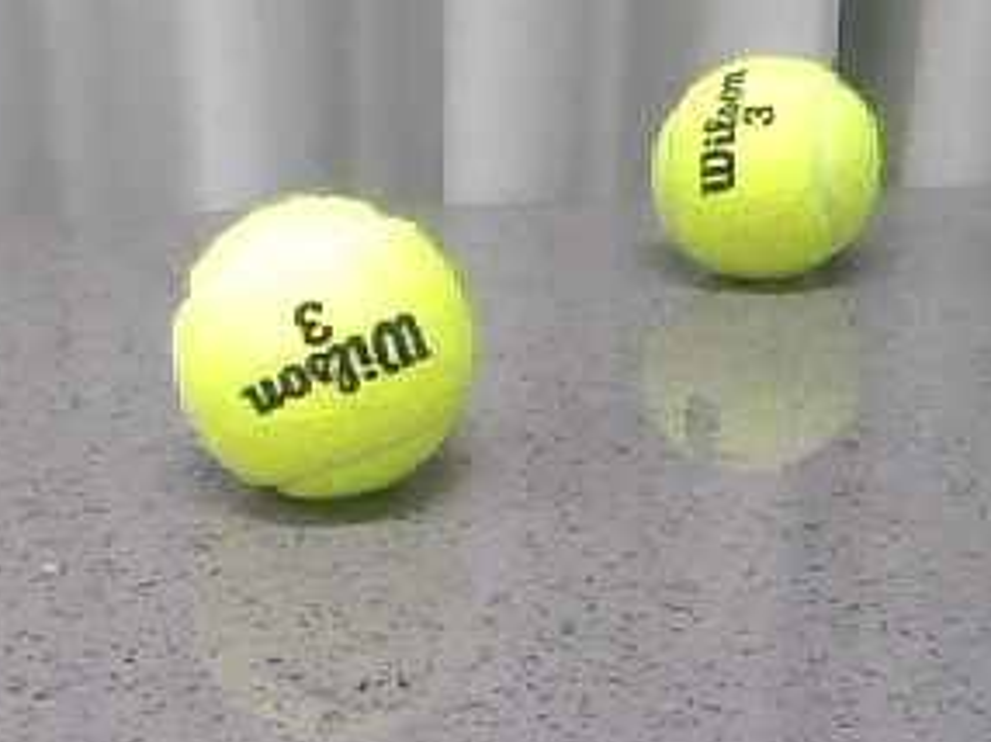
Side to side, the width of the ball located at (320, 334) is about 6.6cm.
